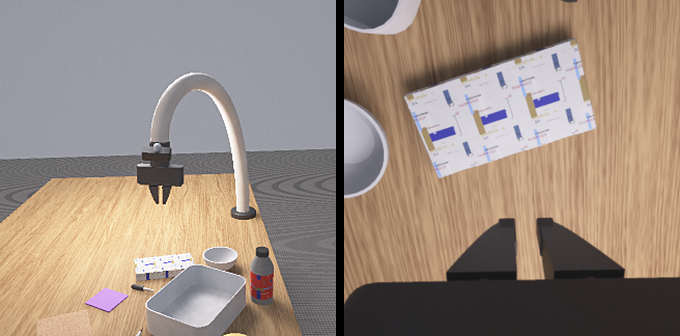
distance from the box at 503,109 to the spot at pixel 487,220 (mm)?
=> Around 129mm
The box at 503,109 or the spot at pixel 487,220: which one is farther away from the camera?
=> The spot at pixel 487,220
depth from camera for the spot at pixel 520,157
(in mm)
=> Around 350mm
